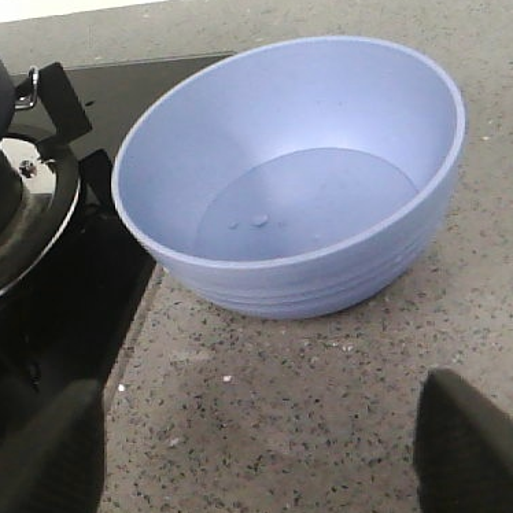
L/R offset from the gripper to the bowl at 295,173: right by 0.019 m
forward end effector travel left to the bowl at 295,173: 0.245 m
